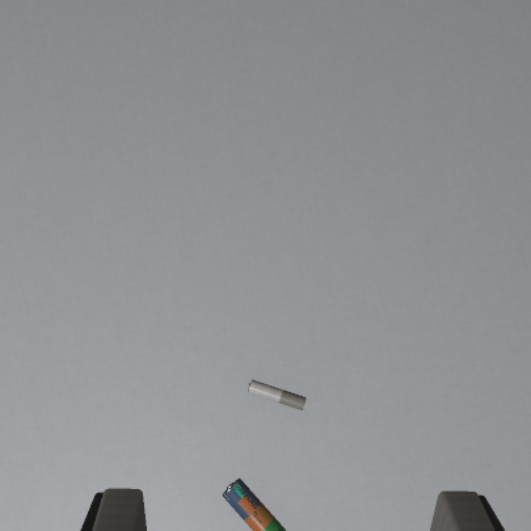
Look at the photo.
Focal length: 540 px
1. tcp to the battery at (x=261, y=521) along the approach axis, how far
194 mm.
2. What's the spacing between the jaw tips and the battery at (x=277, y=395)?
300 mm.
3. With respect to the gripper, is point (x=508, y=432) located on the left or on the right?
Right.
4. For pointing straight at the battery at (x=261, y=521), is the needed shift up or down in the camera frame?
Down.
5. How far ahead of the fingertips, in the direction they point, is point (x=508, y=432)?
240 mm.
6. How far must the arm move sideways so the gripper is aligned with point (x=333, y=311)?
61 mm right.
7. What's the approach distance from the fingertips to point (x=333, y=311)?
296 mm.
